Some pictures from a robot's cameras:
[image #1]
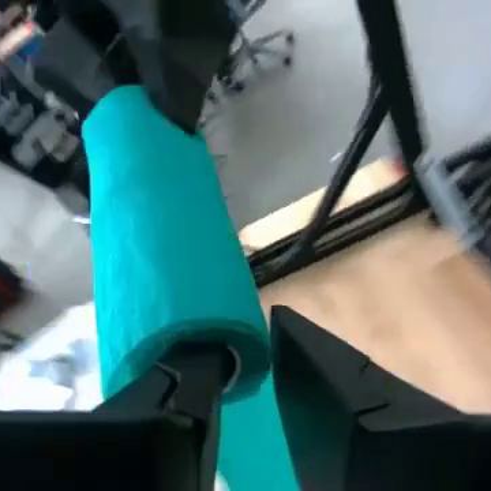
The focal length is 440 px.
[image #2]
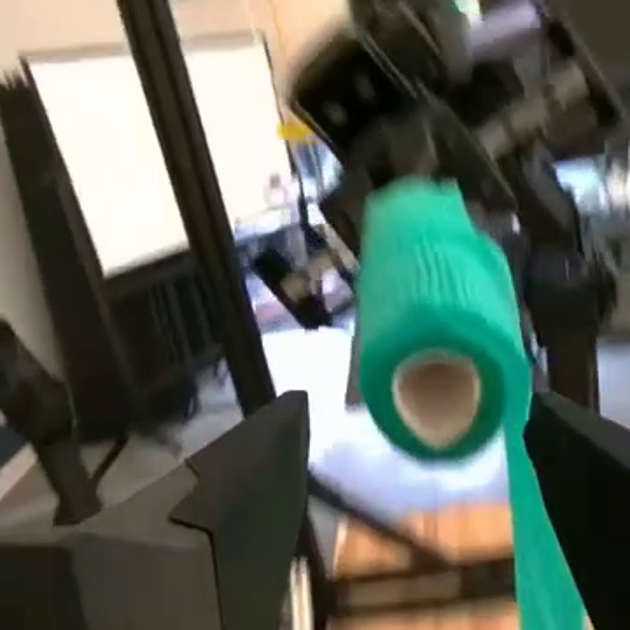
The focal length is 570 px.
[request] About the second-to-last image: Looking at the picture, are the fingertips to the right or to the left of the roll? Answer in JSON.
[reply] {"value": "right"}
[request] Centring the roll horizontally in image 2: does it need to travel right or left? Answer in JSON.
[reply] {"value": "left"}
